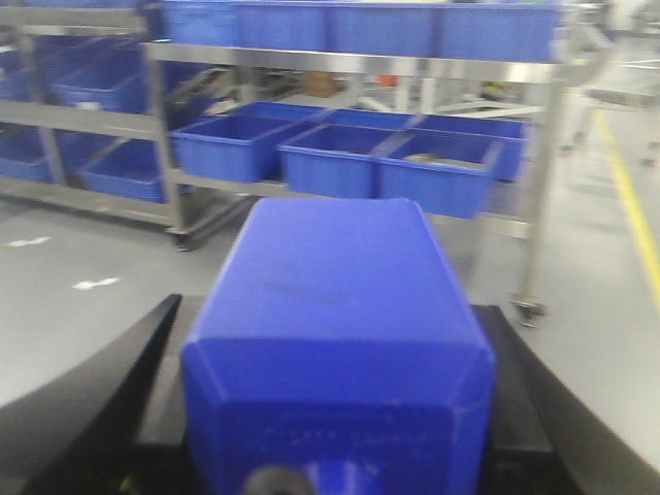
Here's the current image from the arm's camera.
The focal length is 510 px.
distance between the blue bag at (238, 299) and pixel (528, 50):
Not in the image
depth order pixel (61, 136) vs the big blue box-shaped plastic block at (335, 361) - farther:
Pixel (61, 136)
